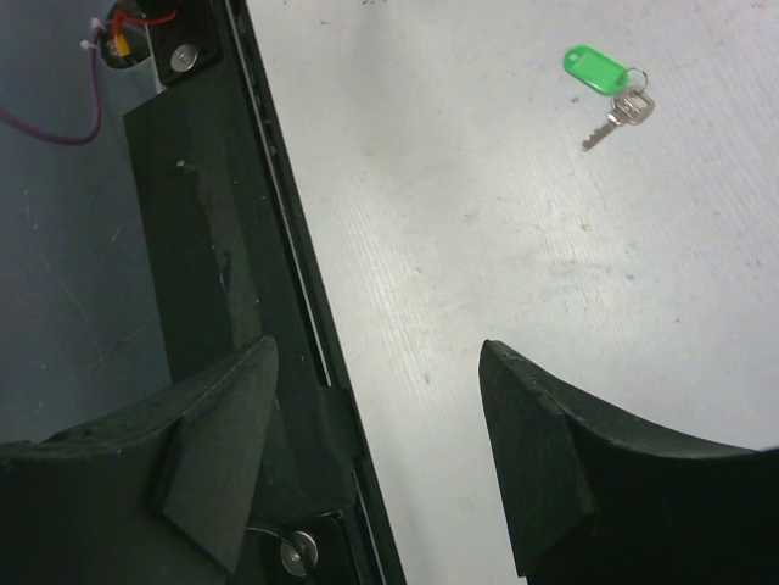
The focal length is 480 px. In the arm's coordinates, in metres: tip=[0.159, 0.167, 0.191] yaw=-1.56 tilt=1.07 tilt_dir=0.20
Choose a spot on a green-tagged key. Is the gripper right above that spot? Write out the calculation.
Green-tagged key: pixel (599, 72)
Going straight down, the gripper lands at: (471, 364)
Offset right in the image ~ 0.096 m
Offset up in the image ~ 0.201 m
Image right, in the arm's axes = (cos(yaw), sin(yaw)) = (cos(-1.56), sin(-1.56)) = (0.011, -1.000)
Image up, in the arm's axes = (-sin(yaw), cos(yaw)) = (1.000, 0.011)
Move = offset right * image right + offset up * image up = 0.096 * (0.011, -1.000) + 0.201 * (1.000, 0.011) = (0.202, -0.094) m
Goal = tip + move = (0.159, 0.167) + (0.202, -0.094) = (0.361, 0.073) m
Length of the move = sqrt(0.202**2 + (-0.094)**2) = 0.223 m
Lined up (within 0.02 m)? 0.223 >= 0.02, so no
